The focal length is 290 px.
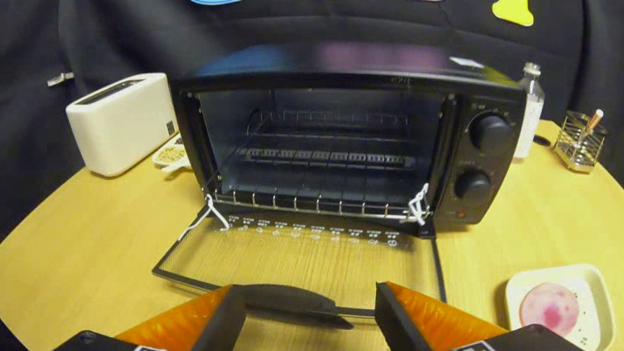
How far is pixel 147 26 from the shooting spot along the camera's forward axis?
64.3 cm

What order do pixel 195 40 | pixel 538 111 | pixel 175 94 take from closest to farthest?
pixel 175 94, pixel 538 111, pixel 195 40

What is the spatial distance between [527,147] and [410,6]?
50.3cm

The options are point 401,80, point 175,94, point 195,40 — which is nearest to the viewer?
point 401,80

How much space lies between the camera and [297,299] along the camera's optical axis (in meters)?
0.209

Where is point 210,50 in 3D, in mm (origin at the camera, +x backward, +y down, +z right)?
(-712, -413, -289)

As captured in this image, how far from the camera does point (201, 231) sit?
0.323 m

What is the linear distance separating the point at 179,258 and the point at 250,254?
8.4 centimetres

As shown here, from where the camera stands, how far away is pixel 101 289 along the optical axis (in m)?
0.236

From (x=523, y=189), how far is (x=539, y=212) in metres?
0.061

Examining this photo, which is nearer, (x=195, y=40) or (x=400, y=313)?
(x=400, y=313)

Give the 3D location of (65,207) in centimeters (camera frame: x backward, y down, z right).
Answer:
(-38.1, 6.9, -45.9)

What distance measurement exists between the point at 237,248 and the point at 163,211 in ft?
0.454

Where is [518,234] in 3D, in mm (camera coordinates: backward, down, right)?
(-284, 85, 261)

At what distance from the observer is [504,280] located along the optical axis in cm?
23.3

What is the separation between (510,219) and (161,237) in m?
0.452

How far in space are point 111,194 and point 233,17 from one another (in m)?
0.608

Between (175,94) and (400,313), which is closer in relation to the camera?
(400,313)

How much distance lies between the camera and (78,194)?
16.29 inches

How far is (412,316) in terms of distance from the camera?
0.102 m

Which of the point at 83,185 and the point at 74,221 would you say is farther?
the point at 83,185

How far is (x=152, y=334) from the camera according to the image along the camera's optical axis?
8.0 centimetres

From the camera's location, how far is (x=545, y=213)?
1.004 feet
